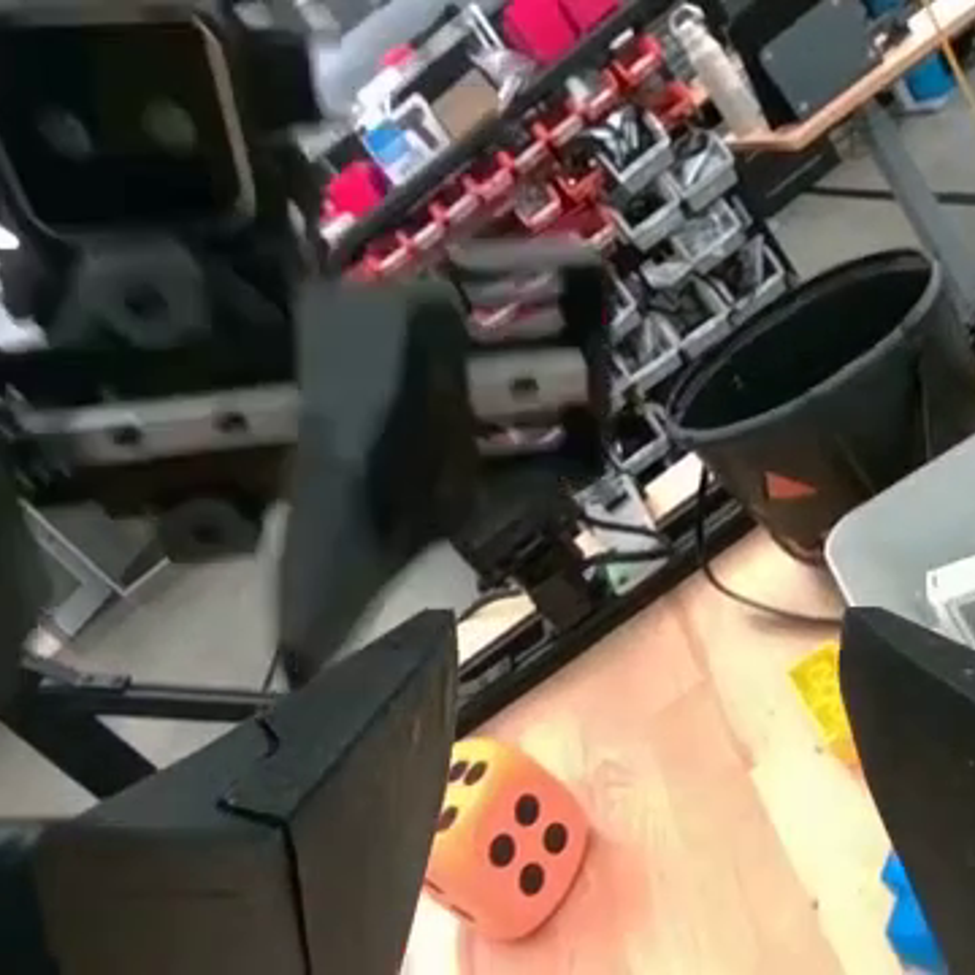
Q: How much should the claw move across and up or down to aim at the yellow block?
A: right 0.121 m / down 0.194 m
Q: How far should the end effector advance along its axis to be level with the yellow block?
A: 0.298 m
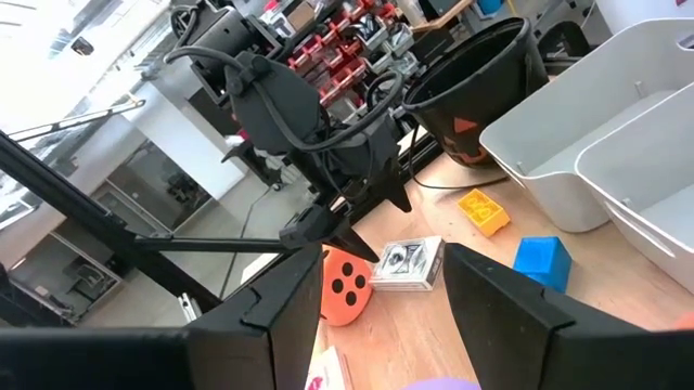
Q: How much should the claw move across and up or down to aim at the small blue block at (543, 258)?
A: right 0.149 m / down 0.091 m
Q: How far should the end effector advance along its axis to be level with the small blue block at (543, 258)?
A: 0.154 m
